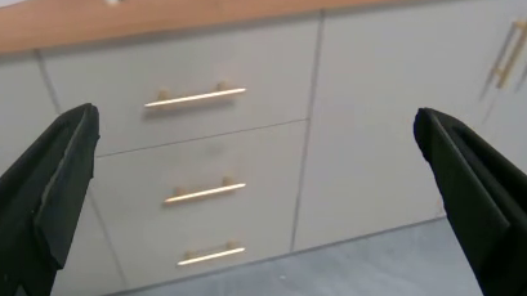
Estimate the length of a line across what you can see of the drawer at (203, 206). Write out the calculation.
Real size ≈ 39.1 cm
Endpoints: (105, 225), (296, 189)
Apparent size = √((296 - 105)² + (225 - 189)²) = 194 px
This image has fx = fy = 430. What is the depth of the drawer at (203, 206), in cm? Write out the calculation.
Distance from the camera = focal length · real size / apparent size = 430 · 39.1 / 194 = 86.7 cm
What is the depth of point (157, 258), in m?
0.936
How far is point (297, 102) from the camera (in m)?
0.725
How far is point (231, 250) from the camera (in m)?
0.981
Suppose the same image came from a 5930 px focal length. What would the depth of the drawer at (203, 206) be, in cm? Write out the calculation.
Distance from the camera = focal length · real size / apparent size = 5930 · 39.1 / 194 = 1195.2 cm
